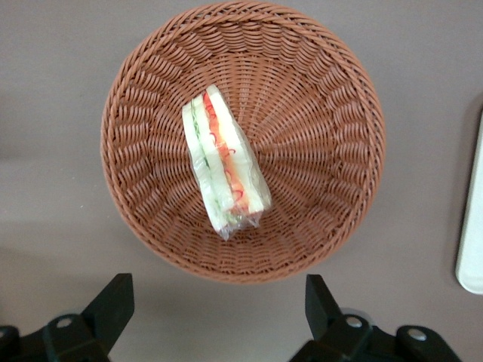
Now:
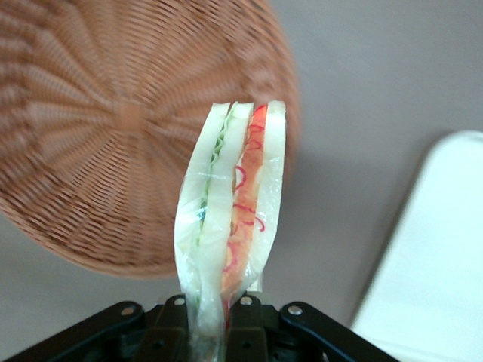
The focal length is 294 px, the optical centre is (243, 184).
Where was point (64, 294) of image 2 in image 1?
[206, 316]
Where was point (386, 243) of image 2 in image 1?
[468, 194]
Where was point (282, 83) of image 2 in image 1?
[368, 94]
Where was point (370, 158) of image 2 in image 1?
[437, 130]
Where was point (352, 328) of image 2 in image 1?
[459, 275]
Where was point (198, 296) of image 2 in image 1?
moved
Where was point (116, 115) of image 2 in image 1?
hidden
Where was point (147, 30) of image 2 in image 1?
[240, 85]
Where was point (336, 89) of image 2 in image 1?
[395, 84]
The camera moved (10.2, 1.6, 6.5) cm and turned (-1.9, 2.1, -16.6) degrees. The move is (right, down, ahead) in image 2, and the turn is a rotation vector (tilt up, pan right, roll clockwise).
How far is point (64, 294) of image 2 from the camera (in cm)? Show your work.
Same point in image 1: (206, 316)
Lens distortion: small
Corrected for the turn = (206, 316) rotated by (1.9, -2.1, 16.6) degrees = (161, 288)
Parallax in x = 161 - 64 = 97 px
Pixels from centre = 161 - 243 = -82 px
Depth = (focal length * move right - pixels from centre * move ahead) / parallax = (294 * 10.2 - (-82) * 6.5) / 97 = (2998.8 - (-533)) / 97 = 3531.8 / 97 = 36.4 cm
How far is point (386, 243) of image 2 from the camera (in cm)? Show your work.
Same point in image 1: (468, 194)
Lens distortion: small
Corrected for the turn = (468, 194) rotated by (1.9, -2.1, 16.6) degrees = (440, 245)
Parallax in x = 440 - 386 = 54 px
Pixels from centre = 440 - 243 = 197 px
Depth = (focal length * move right - pixels from centre * move ahead) / parallax = (294 * 10.2 - 197 * 6.5) / 54 = (2998.8 - 1280.5) / 54 = 1718.3 / 54 = 31.8 cm
